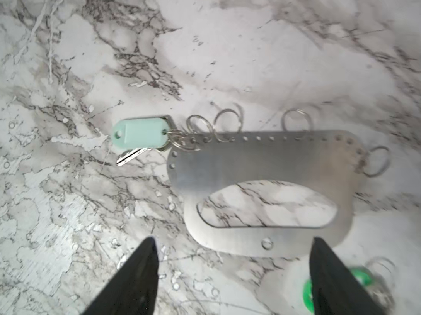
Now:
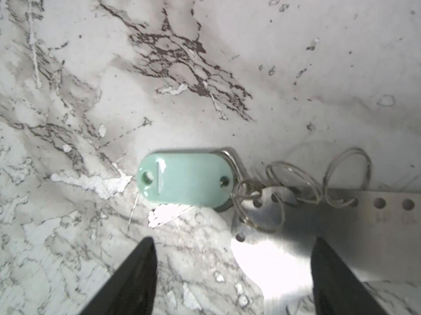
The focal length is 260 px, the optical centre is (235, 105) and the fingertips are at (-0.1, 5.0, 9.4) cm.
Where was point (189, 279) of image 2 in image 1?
[139, 197]
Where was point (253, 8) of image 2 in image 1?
[185, 43]
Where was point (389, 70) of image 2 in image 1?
[249, 74]
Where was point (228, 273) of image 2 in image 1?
[164, 190]
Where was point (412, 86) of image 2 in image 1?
[259, 82]
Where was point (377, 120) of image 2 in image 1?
[244, 99]
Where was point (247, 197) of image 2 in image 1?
[177, 141]
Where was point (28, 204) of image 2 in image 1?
[31, 159]
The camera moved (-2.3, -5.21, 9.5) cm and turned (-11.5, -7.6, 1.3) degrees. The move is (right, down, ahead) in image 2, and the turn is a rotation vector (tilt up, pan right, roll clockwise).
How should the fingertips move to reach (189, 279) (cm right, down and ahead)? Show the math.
In image 1: (139, 197)
Lens distortion: small
Without the rotation = (139, 197) rotated by (11.5, 7.6, -1.3) degrees = (182, 141)
Parallax in y = 141 - 279 = -138 px
Pixels from centre = 141 - 105 = 36 px
Depth = (focal length × move down - pixels from centre × move ahead) / parallax = (260 × (-5.21) - 36 × 9.5) / (-138) = (-1354.6 - 342) / (-138) = -1696.6 / (-138) = 12.3 cm
Right of the camera ≈ -2.1 cm
Down from the camera ≈ 7.8 cm
From the fingertips = (right, down, depth) - fingertips = (-2.1, 7.8, 12.3) - (-0.1, 5.0, 9.4) = (-2.0, 2.8, 2.9) cm
Is that point where the fingertips would close? no
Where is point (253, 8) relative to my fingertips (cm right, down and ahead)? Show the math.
In image 1: (185, 43)
Lens distortion: small
Without the rotation = (185, 43) rotated by (11.5, 7.6, -1.3) degrees = (216, -13)
Parallax in x = 216 - 253 = -37 px
Pixels from centre = 216 - 235 = -19 px
Depth = (focal length × move right - pixels from centre × move ahead) / parallax = (260 × (-2.3) - (-19) × 9.5) / (-37) = (-598 - (-180.5)) / (-37) = -417.5 / (-37) = 11.3 cm
Right of the camera ≈ 0.8 cm
Down from the camera ≈ -3.9 cm
From the fingertips = (right, down, depth) - fingertips = (0.8, -3.9, 11.3) - (-0.1, 5.0, 9.4) = (0.9, -8.9, 1.9) cm
Is that point where the fingertips would close? no
